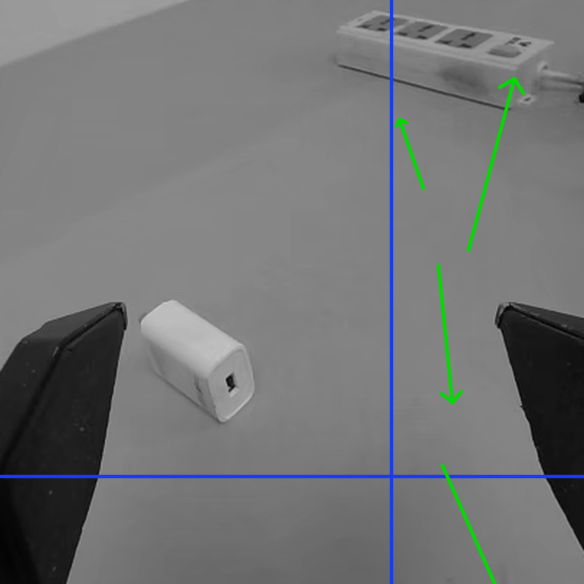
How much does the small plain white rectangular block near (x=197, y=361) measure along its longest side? 54 millimetres
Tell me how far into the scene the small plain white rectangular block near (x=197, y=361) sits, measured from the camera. 214 millimetres
